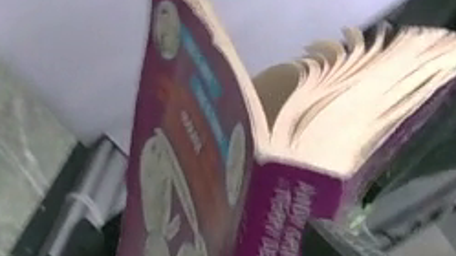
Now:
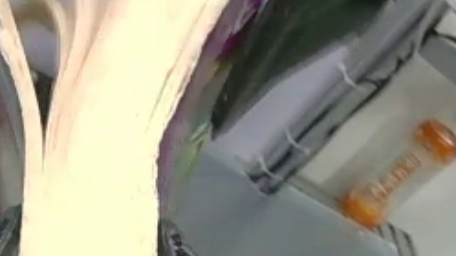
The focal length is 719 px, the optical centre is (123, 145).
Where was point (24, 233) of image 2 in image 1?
moved
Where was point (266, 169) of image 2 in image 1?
out of view
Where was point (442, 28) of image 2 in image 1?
out of view
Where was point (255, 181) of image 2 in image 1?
out of view
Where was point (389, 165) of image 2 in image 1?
out of view
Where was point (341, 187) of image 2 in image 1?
out of view
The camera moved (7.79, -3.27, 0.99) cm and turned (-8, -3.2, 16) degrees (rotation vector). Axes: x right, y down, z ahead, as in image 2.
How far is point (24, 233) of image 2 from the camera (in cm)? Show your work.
In image 1: it moved, so can't triangulate
Estimated depth ~ 12.5 cm
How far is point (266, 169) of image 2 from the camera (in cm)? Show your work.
In image 1: out of view, so can't triangulate
Estimated depth ~ 95.0 cm
